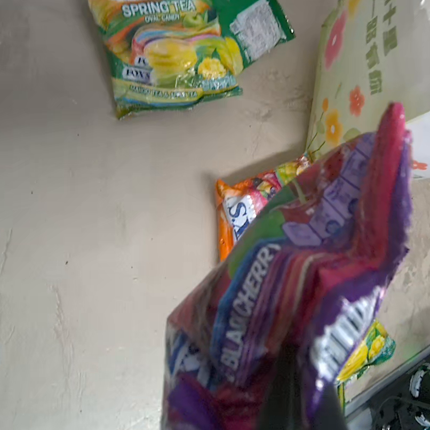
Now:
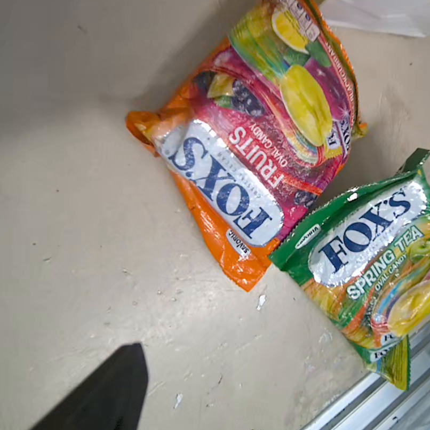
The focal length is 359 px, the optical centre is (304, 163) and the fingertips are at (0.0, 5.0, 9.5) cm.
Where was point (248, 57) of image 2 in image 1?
[281, 180]
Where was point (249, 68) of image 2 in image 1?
[280, 184]
